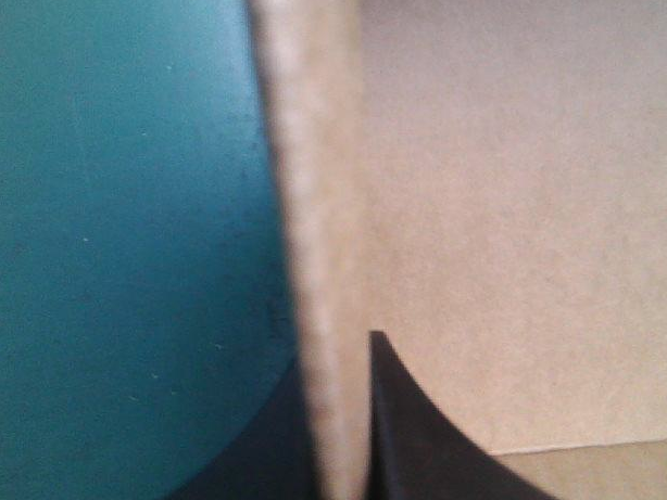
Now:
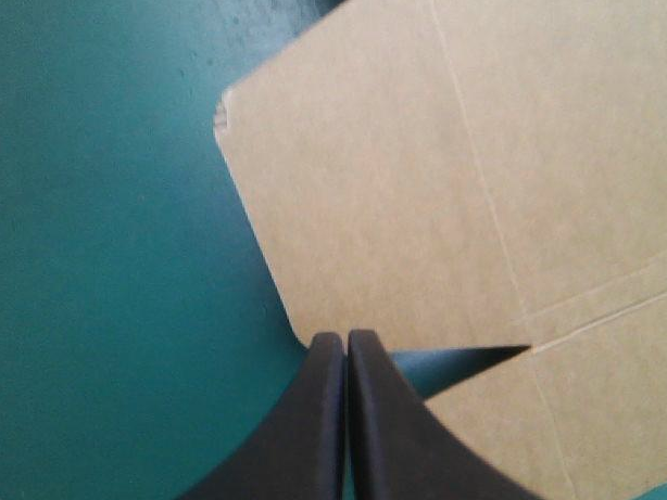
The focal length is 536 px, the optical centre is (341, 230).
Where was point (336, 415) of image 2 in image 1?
on the gripper
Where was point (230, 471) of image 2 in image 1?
on the gripper
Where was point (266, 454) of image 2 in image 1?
on the gripper
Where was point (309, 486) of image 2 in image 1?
on the gripper
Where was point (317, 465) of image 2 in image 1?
on the gripper
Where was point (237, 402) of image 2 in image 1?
out of view
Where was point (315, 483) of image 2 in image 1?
on the gripper
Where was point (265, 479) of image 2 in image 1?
on the gripper
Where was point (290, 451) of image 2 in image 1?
on the gripper
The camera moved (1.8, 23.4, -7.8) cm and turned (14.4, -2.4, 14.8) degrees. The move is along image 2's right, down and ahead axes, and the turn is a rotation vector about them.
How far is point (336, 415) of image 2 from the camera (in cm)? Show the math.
In image 1: it moves with the camera, so can't triangulate
Depth ~ 8.5 cm
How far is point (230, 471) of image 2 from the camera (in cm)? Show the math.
In image 1: it moves with the camera, so can't triangulate
Depth ~ 6.8 cm
